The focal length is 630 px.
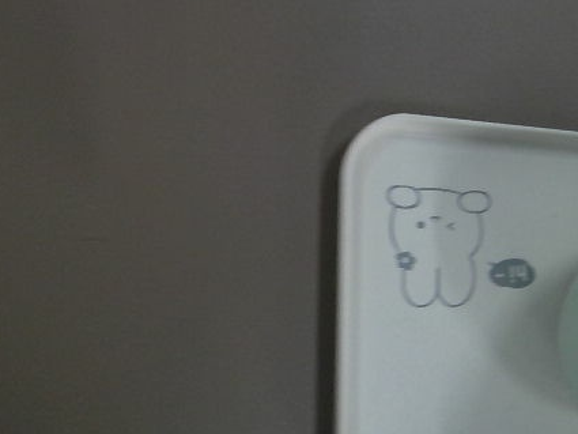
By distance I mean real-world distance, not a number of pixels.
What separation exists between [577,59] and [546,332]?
0.15 meters

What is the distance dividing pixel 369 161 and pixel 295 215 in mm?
47

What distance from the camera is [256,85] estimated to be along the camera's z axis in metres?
0.31

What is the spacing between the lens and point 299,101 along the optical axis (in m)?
0.31

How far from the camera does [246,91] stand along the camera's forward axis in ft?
1.00

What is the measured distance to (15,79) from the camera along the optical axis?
274 millimetres

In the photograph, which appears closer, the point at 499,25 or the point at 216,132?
the point at 216,132

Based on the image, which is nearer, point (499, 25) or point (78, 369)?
point (78, 369)

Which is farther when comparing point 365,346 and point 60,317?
point 365,346

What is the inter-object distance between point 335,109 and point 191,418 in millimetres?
165

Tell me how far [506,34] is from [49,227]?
257 mm

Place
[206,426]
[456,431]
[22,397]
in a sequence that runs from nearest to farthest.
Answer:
[22,397] < [206,426] < [456,431]

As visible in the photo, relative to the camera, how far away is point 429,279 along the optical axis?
334mm

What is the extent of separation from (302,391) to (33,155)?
0.17m

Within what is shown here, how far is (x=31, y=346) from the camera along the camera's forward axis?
281 mm

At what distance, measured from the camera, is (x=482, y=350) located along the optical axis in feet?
1.12

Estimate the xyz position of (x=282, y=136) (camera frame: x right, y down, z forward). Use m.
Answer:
(-0.003, -0.040, 0.311)

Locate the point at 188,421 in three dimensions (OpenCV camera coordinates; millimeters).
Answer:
(-48, 96, 302)

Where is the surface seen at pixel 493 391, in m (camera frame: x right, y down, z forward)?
(0.107, 0.091, 0.345)

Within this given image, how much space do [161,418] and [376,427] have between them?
0.352 ft

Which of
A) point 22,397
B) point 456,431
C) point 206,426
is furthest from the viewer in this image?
point 456,431

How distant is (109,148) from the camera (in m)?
0.29

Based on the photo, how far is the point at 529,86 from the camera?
350 mm
